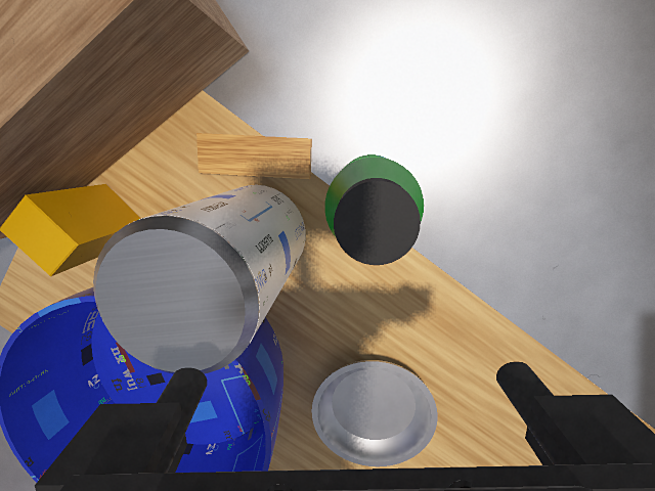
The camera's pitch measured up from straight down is 16 degrees.
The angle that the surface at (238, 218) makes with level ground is 90 degrees.
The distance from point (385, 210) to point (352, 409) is 8.2 inches.
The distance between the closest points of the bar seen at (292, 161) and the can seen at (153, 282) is 0.2 inches.
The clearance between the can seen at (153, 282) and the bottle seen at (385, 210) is 1.1 inches.
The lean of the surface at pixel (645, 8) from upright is 90 degrees.
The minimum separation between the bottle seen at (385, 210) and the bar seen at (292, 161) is 0.7 inches.
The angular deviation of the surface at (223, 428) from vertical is 90 degrees.
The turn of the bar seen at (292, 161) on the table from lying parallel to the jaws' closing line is 4 degrees.
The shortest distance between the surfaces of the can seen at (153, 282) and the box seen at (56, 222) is 2.0 inches.
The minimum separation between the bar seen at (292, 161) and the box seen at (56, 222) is 2.3 inches.
